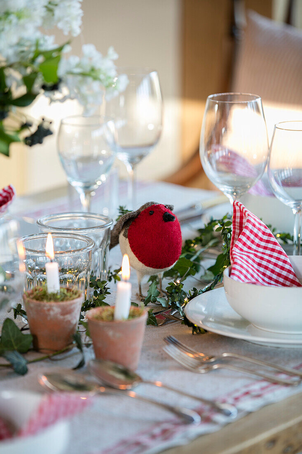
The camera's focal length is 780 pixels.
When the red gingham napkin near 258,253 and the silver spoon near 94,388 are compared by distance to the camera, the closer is the silver spoon.
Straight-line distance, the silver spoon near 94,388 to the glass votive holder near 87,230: 0.282 metres.
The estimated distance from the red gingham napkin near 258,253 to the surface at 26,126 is 0.309 metres.
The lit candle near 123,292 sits 0.764 metres from the camera.
